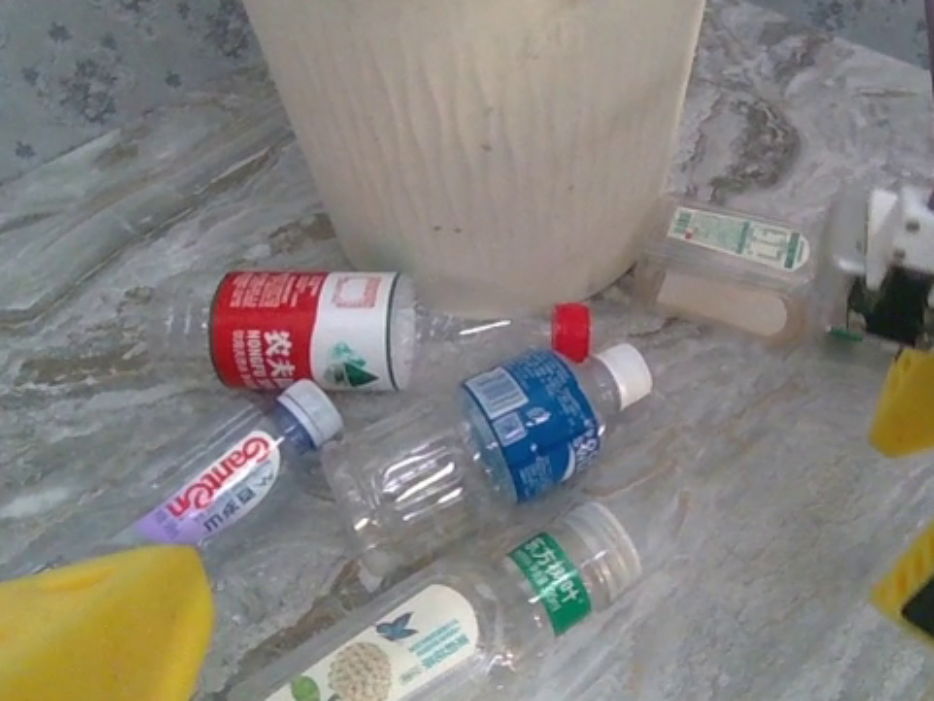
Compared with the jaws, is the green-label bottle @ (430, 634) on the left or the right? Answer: It's left for the green-label bottle @ (430, 634).
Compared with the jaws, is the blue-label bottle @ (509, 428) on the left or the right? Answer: It's left for the blue-label bottle @ (509, 428).
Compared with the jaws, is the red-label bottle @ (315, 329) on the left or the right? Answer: It's left for the red-label bottle @ (315, 329).
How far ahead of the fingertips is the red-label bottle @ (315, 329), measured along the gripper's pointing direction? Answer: Approximately 26.5 cm.
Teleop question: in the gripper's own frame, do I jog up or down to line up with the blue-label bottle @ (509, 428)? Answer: In the gripper's own frame, the vertical direction toward the blue-label bottle @ (509, 428) is down.
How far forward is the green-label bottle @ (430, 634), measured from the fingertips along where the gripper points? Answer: Around 13.3 cm to go.
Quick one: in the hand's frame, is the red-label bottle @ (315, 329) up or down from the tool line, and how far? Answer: The gripper's vertical error to the red-label bottle @ (315, 329), expressed in its own frame, is 10.2 cm down.
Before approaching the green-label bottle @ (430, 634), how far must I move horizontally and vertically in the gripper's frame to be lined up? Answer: Move 5.7 cm to the left and 16.1 cm down.
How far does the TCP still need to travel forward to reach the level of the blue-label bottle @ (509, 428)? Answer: The blue-label bottle @ (509, 428): 21.4 cm.
